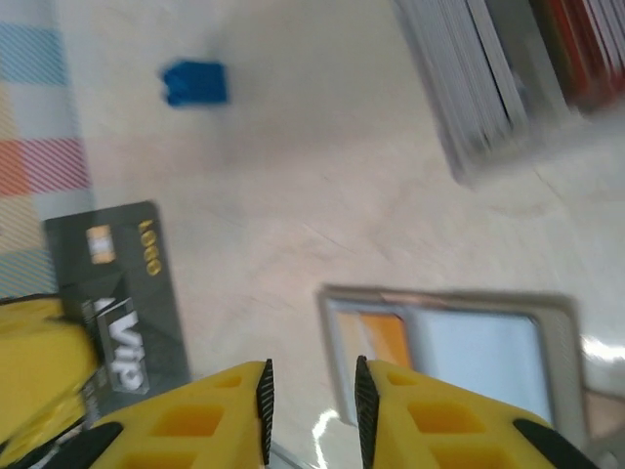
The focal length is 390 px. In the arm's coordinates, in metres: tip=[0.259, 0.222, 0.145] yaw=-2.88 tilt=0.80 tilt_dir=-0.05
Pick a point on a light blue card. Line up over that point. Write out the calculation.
Light blue card: at (469, 357)
Spot straight below the gripper: (508, 258)
Gap right in the picture ~ -0.015 m
Gap up in the picture ~ -0.059 m
Picture right, in the arm's axes = (cos(yaw), sin(yaw)) = (cos(-2.88), sin(-2.88)) = (-0.966, -0.259)
Picture up, in the arm's axes = (-sin(yaw), cos(yaw)) = (0.259, -0.966)
Move = gap right * picture right + gap up * picture up = -0.015 * (-0.966, -0.259) + (-0.059) * (0.259, -0.966) = (-0.001, 0.061) m
Goal = tip + move = (0.259, 0.222) + (-0.001, 0.061) = (0.258, 0.283) m
Length of the move = sqrt((-0.001)**2 + 0.061**2) = 0.061 m
Lined up already (within 0.02 m)? 0.061 >= 0.02, so no
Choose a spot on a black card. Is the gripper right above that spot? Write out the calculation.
Black card: at (122, 293)
Spot straight below the gripper: (508, 258)
Gap right in the picture ~ -0.062 m
Gap up in the picture ~ 0.012 m (measured in the arm's xy plane; from this camera angle, the point appears below the landing spot)
Picture right, in the arm's axes = (cos(yaw), sin(yaw)) = (cos(-2.88), sin(-2.88)) = (-0.966, -0.259)
Picture up, in the arm's axes = (-sin(yaw), cos(yaw)) = (0.259, -0.966)
Move = gap right * picture right + gap up * picture up = -0.062 * (-0.966, -0.259) + 0.012 * (0.259, -0.966) = (0.063, 0.004) m
Goal = tip + move = (0.259, 0.222) + (0.063, 0.004) = (0.322, 0.226) m
Length of the move = sqrt(0.063**2 + 0.004**2) = 0.063 m
Lined up (within 0.02 m)? 0.063 >= 0.02, so no
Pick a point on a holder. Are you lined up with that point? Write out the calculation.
Holder: at (444, 299)
Spot straight below the gripper: (508, 258)
Gap right in the picture ~ -0.031 m
Gap up in the picture ~ -0.030 m
Picture right, in the arm's axes = (cos(yaw), sin(yaw)) = (cos(-2.88), sin(-2.88)) = (-0.966, -0.259)
Picture up, in the arm's axes = (-sin(yaw), cos(yaw)) = (0.259, -0.966)
Move = gap right * picture right + gap up * picture up = -0.031 * (-0.966, -0.259) + (-0.030) * (0.259, -0.966) = (0.022, 0.037) m
Goal = tip + move = (0.259, 0.222) + (0.022, 0.037) = (0.281, 0.259) m
Length of the move = sqrt(0.022**2 + 0.037**2) = 0.043 m
Lined up (within 0.02 m)? 0.043 >= 0.02, so no
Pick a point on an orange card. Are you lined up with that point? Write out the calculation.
Orange card: at (385, 337)
Spot straight below the gripper: (508, 258)
Gap right in the picture ~ -0.069 m
Gap up in the picture ~ -0.068 m
Picture right, in the arm's axes = (cos(yaw), sin(yaw)) = (cos(-2.88), sin(-2.88)) = (-0.966, -0.259)
Picture up, in the arm's axes = (-sin(yaw), cos(yaw)) = (0.259, -0.966)
Move = gap right * picture right + gap up * picture up = -0.069 * (-0.966, -0.259) + (-0.068) * (0.259, -0.966) = (0.049, 0.084) m
Goal = tip + move = (0.259, 0.222) + (0.049, 0.084) = (0.308, 0.306) m
Length of the move = sqrt(0.049**2 + 0.084**2) = 0.097 m
Lined up (within 0.02 m)? 0.097 >= 0.02, so no
